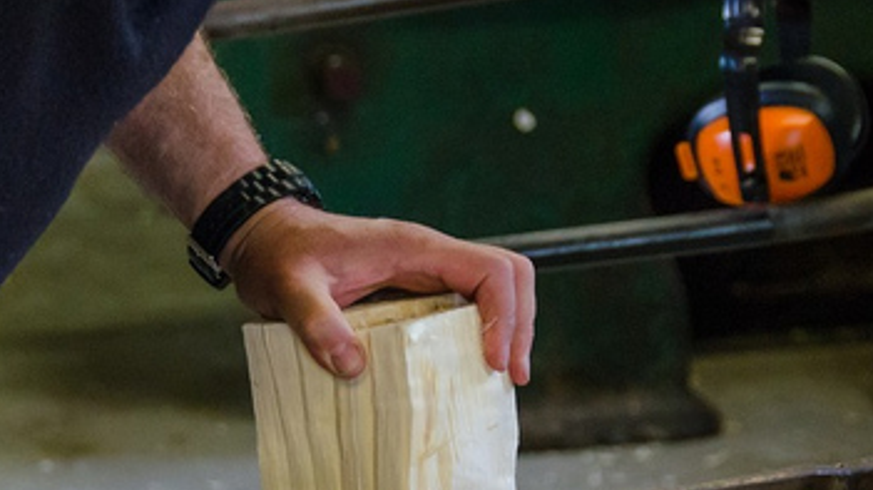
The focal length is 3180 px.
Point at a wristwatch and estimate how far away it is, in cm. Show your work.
Position in the image: (242, 210)
Endpoints: (192, 259), (294, 167)
Size in pixels = sqrt((294 - 192)**2 + (259 - 167)**2) = 137 px
Real size ~ 6.2 cm
Distance from the camera = focal length * real size / size in pixels = 3180 * 6.2 / 137 = 143.9 cm
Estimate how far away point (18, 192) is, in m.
1.274
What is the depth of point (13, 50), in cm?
121.5
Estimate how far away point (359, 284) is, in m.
1.393
